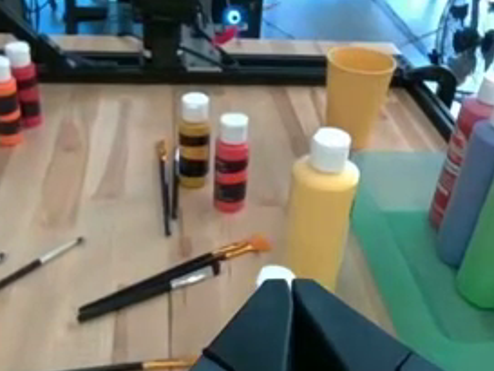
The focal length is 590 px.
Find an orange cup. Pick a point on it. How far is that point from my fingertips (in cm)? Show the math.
Where the fingertips would meet: at (298, 308), depth ≈ 10.9 cm
Orange cup: at (357, 78), depth ≈ 65.9 cm
Forward = object depth - fingertip depth = 65.9 - 10.9 = 55.0 cm
Right of the fingertips ≈ 12.0 cm
Down from the fingertips ≈ -16.5 cm
Total distance = sqrt(forward^2 + right^2 + down^2) = sqrt(55.0^2 + 12.0^2 + (-16.5)^2) = 58.7 cm
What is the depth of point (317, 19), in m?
3.398
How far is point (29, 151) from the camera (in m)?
0.669
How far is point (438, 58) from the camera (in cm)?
238.0
